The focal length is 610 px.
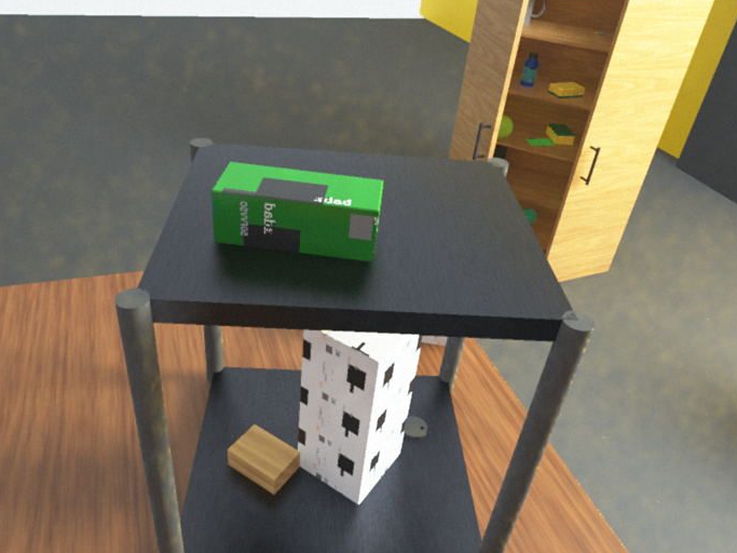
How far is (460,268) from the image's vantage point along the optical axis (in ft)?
1.346

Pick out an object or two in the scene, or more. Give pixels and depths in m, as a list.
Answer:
- box (354, 405): 0.501 m
- key (414, 428): 0.640 m
- block (263, 458): 0.568 m

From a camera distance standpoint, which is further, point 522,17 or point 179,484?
point 522,17

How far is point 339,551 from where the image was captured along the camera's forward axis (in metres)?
0.525

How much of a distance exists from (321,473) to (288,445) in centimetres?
4.0

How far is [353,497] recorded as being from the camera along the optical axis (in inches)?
22.12

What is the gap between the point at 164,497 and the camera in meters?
0.446

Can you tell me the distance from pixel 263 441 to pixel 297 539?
0.096 m

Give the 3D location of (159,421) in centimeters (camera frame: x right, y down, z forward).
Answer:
(-13.8, 9.6, 40.3)

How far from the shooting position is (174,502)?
45.8 centimetres

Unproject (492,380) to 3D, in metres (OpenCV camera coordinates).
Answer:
(0.148, 0.125, 0.740)

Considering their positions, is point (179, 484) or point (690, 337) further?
point (690, 337)

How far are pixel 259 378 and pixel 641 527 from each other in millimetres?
1049

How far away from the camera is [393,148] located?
2.852 m

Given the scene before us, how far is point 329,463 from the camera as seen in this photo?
0.559 metres

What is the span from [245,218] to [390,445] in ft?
0.930

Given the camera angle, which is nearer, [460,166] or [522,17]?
[460,166]

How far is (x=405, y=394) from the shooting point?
55.1 cm
